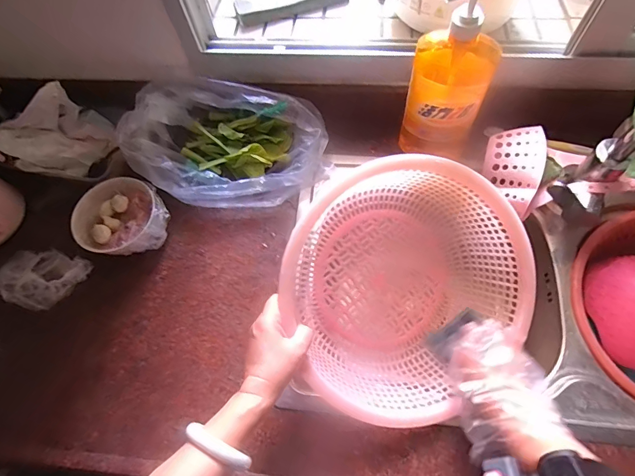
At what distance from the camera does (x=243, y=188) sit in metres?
0.60

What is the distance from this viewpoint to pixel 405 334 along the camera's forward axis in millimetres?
572

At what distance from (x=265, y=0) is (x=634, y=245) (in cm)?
79.9

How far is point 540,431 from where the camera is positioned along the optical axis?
36.6 cm

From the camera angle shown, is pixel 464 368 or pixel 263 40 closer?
pixel 464 368

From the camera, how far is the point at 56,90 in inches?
22.75

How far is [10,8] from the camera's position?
61.3cm

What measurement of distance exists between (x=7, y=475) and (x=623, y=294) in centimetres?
89.6

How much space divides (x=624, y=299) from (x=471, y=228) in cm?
23.8

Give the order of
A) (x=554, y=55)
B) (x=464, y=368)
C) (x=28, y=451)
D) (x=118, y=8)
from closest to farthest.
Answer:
1. (x=464, y=368)
2. (x=28, y=451)
3. (x=554, y=55)
4. (x=118, y=8)

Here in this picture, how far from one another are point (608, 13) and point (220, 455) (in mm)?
677

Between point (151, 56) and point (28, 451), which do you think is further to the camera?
point (151, 56)

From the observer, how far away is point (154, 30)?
2.790 ft

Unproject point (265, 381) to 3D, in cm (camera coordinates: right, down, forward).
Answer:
(-5.1, 14.2, 38.6)

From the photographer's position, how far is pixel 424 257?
57.6 centimetres

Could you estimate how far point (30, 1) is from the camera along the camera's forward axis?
63.2 cm

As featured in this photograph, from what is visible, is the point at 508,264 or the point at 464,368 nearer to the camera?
the point at 464,368

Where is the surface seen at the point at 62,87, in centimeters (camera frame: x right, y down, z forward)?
(-38.9, -22.9, 59.7)

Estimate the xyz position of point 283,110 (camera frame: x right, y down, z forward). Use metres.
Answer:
(-0.053, -0.198, 0.609)

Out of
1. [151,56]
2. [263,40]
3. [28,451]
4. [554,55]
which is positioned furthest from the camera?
[151,56]

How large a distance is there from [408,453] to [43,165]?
671mm

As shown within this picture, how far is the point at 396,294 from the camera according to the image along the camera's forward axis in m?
0.58

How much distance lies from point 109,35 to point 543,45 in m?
0.79
